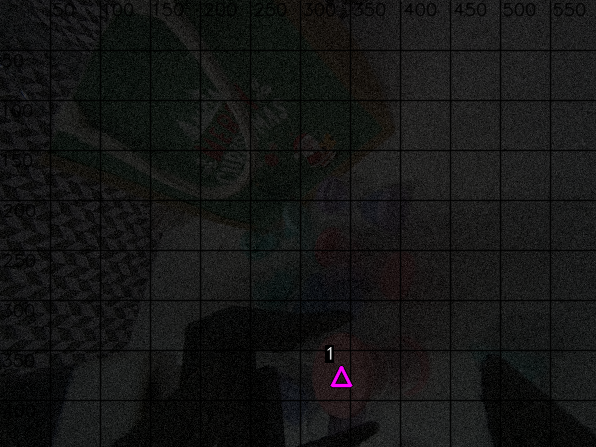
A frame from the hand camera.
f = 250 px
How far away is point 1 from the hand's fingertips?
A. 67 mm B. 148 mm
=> A
